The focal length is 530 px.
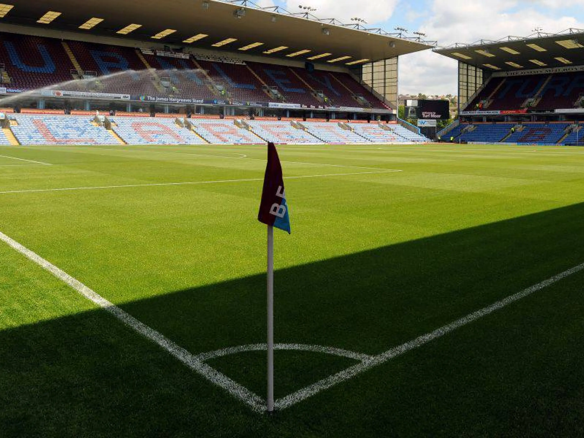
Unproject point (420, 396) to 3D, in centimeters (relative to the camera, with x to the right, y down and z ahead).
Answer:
(81, 112, 337)

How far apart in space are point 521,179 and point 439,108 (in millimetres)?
64164

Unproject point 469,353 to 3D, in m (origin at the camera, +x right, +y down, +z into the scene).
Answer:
(1.34, 1.01, 4.03)

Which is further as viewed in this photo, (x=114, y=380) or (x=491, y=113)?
(x=491, y=113)

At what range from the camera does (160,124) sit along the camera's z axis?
52392 mm

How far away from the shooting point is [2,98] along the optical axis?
160 ft

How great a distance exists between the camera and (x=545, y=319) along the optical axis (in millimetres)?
4771

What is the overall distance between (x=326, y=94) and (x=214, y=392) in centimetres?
7074

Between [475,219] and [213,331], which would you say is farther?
[475,219]

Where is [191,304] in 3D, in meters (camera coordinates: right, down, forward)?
(-0.95, 0.81, 5.02)

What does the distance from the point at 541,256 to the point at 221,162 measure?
1786cm

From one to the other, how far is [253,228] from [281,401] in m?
5.55

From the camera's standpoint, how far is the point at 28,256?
263 inches

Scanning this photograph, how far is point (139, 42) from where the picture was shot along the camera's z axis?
197 feet

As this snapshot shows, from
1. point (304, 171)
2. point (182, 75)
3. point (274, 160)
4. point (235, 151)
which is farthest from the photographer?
point (182, 75)

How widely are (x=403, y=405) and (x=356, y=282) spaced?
2.62m

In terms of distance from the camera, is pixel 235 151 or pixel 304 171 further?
pixel 235 151

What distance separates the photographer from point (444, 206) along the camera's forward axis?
11.4m

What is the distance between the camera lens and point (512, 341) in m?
4.27

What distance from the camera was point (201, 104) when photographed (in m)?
58.2

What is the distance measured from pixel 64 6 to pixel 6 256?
151 ft

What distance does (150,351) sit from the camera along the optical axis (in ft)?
13.1

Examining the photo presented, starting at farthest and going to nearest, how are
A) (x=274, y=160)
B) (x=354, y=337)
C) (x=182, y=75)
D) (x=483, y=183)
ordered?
(x=182, y=75) > (x=483, y=183) > (x=354, y=337) > (x=274, y=160)
